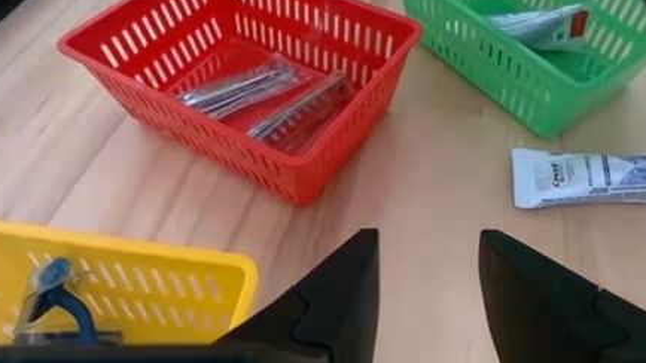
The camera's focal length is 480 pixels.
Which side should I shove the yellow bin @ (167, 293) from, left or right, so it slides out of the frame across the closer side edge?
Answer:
Right.
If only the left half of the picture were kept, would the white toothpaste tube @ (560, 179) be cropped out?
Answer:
Yes.
